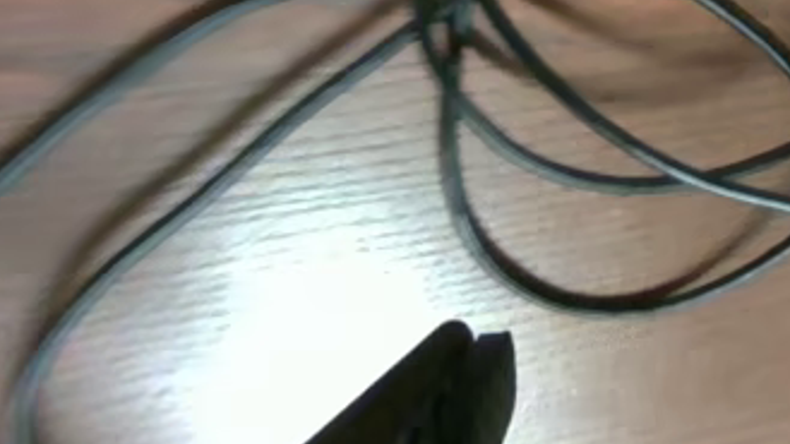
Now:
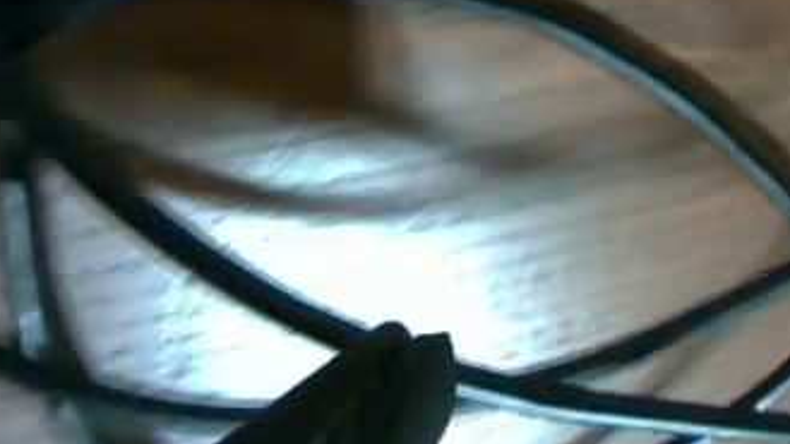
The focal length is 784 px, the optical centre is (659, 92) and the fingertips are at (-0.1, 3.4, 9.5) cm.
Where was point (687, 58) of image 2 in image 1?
[765, 24]
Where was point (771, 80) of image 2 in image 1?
out of view
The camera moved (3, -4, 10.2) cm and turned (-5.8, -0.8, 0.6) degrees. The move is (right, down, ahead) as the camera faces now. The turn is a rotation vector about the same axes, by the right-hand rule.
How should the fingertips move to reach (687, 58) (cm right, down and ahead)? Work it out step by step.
Same point in image 1: (765, 24)
Lens distortion: small
Without the rotation = (765, 24) rotated by (5.8, 0.8, -0.6) degrees = (777, -58)
Shift in y = -58 - 58 = -116 px
Pixels from centre = -58 - 92 = -150 px
Depth = (focal length * move down - pixels from centre * move ahead) / shift = (784 * (-4) - (-150) * 10.2) / (-116) = (-3136 - (-1530)) / (-116) = -1606 / (-116) = 13.8 cm
Right of the camera = (x - centre x) * depth / focal length = (687 - 659) * 13.8 / 784 = 0.5 cm
Down from the camera = (y - centre y) * depth / focal length = (58 - 92) * 13.8 / 784 = -0.6 cm
From the fingertips = (right, down, depth) - fingertips = (0.5, -0.6, 13.8) - (-0.1, 3.4, 9.5) = (0.6, -4.0, 4.3) cm
Between the fingers? no
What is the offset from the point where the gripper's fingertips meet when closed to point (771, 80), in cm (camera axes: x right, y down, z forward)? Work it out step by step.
Same point in image 1: out of view, so can't triangulate
Depth: about 14.2 cm
Right of the camera = (x - centre x) * depth / focal length = (771 - 659) * 14.2 / 784 = 2.0 cm
Down from the camera = (y - centre y) * depth / focal length = (80 - 92) * 14.2 / 784 = -0.2 cm
From the fingertips = (right, down, depth) - fingertips = (2.0, -0.2, 14.2) - (-0.1, 3.4, 9.5) = (2.1, -3.6, 4.7) cm
Between the fingers? no
